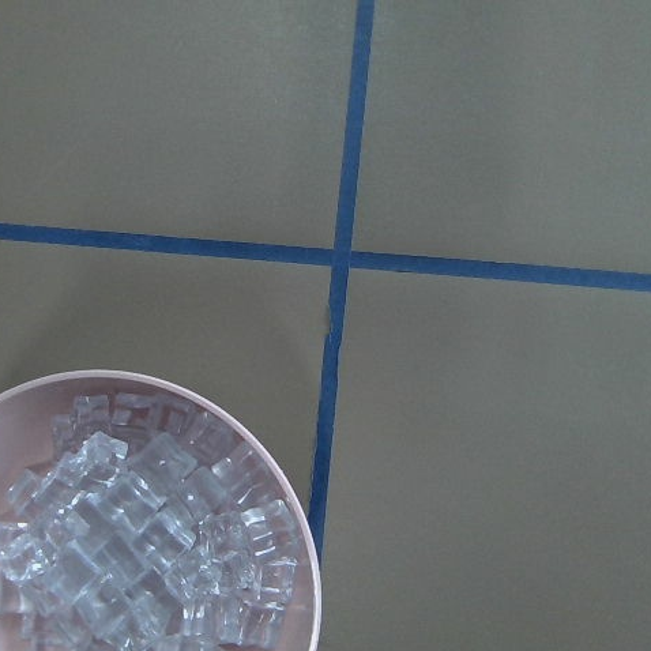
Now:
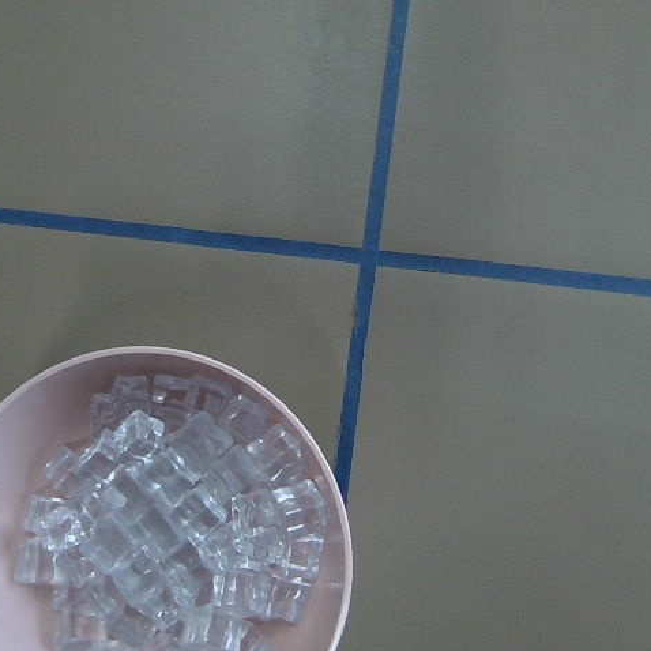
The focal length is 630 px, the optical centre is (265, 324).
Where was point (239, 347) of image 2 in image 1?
[208, 358]
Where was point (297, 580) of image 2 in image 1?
[270, 605]
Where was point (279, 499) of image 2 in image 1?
[248, 522]
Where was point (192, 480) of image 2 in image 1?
[155, 505]
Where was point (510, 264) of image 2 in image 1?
[490, 262]
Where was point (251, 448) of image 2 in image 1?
[217, 469]
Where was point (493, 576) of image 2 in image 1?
[480, 589]
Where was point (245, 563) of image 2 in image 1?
[215, 588]
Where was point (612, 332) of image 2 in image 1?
[600, 330]
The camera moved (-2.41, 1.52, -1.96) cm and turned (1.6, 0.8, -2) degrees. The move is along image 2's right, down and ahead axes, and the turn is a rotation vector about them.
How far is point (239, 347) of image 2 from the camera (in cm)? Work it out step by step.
Same point in image 1: (208, 358)
Lens distortion: small
With the camera's turn undone = (208, 358) rotated by (-1.6, -0.8, 2) degrees = (198, 374)
Shift in x = 198 - 239 = -41 px
Pixels from centre = 198 - 265 = -67 px
Depth = (focal length * move right - pixels from centre * move ahead) / shift = (630 * (-2.41) - (-67) * (-1.96)) / (-41) = (-1518.3 - 131.32) / (-41) = -1649.62 / (-41) = 40.2 cm
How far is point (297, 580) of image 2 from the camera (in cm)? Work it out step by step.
Same point in image 1: (270, 605)
Lens distortion: small
With the camera's turn undone = (270, 605) rotated by (-1.6, -0.8, 2) degrees = (251, 626)
Shift in x = 251 - 297 = -46 px
Pixels from centre = 251 - 265 = -14 px
Depth = (focal length * move right - pixels from centre * move ahead) / shift = (630 * (-2.41) - (-14) * (-1.96)) / (-46) = (-1518.3 - 27.44) / (-46) = -1545.74 / (-46) = 33.6 cm
